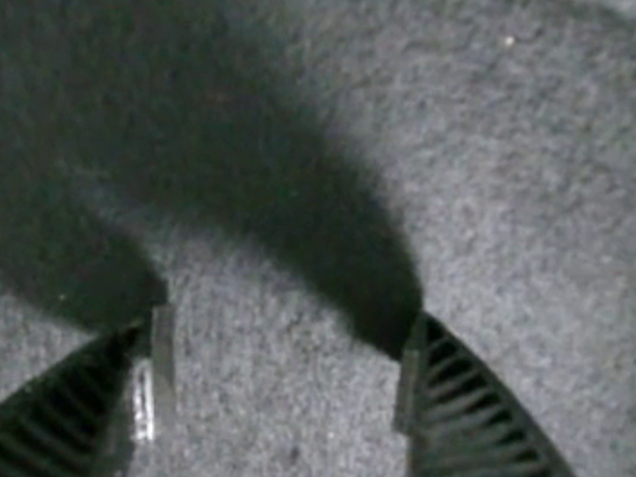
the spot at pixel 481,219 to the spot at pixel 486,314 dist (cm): 1.5
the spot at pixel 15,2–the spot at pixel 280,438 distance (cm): 7.7
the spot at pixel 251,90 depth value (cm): 11.0
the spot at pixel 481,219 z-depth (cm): 12.0
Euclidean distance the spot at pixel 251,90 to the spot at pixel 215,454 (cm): 5.9
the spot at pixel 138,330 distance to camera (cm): 11.5
